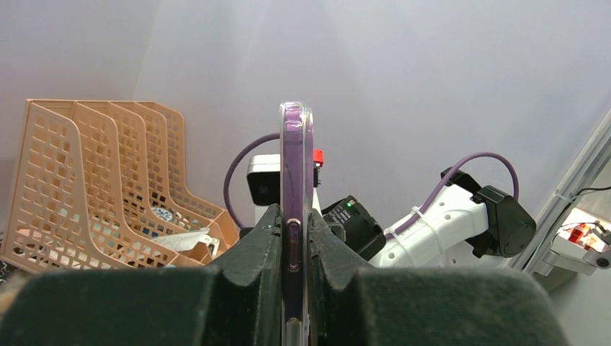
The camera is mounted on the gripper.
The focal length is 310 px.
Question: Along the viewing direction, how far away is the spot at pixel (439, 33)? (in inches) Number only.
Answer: 26.1

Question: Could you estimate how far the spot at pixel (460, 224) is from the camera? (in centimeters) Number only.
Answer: 37.7

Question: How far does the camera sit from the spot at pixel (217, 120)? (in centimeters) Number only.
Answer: 76.9

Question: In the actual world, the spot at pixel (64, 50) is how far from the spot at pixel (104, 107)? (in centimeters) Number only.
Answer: 11.1

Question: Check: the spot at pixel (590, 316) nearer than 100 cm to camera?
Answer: No

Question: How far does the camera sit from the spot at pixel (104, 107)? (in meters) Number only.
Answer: 0.590

